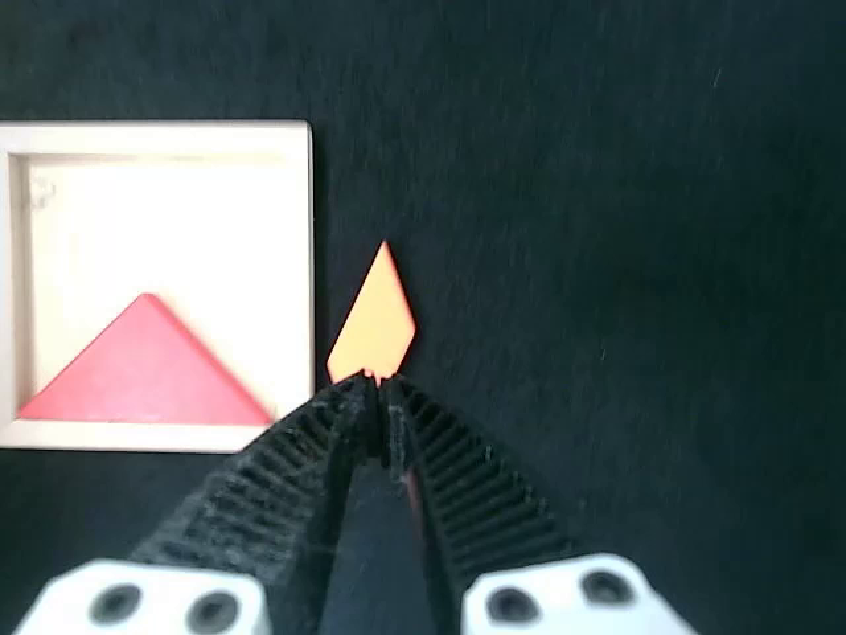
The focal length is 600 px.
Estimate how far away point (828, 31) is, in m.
0.225
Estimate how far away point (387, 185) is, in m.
0.228
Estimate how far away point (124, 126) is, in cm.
22.4
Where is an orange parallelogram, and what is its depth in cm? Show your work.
Position in the image: (374, 322)
Opposite edges: (352, 308), (413, 336)
Apparent span = sqrt((413 - 352)^2 + (336 - 308)^2) = 67 px
Real span ≈ 2.5 cm
Depth = focal length * real span / apparent span = 600 * 2.5 / 67 = 22.4 cm
